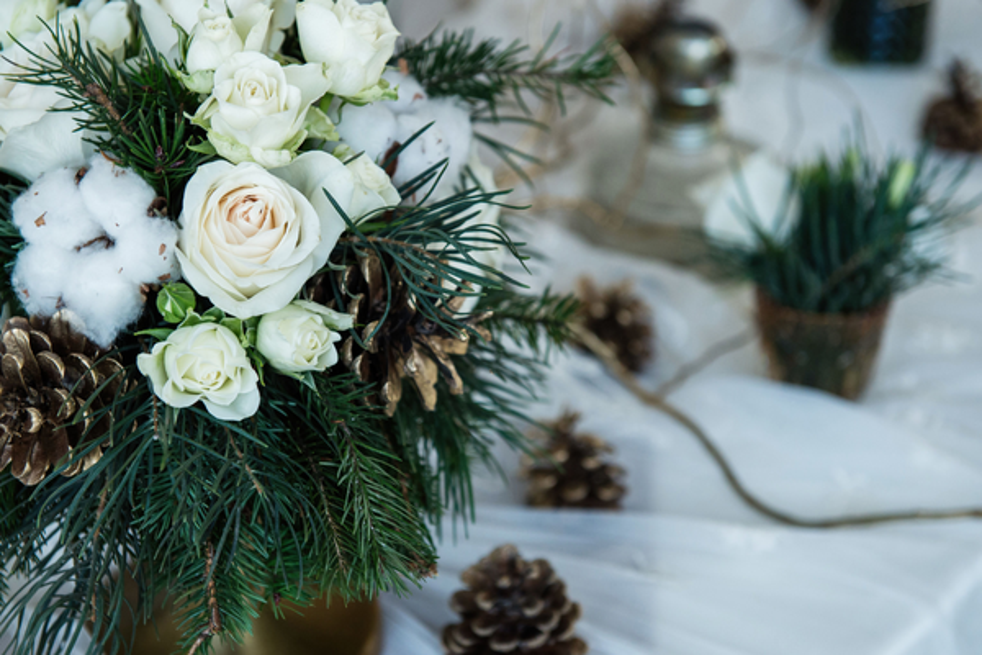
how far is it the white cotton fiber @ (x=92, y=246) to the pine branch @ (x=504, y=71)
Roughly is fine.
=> 20 centimetres
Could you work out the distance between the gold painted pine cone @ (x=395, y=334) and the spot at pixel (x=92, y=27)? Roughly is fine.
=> 16 centimetres
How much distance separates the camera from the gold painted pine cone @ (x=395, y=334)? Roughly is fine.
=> 45 centimetres
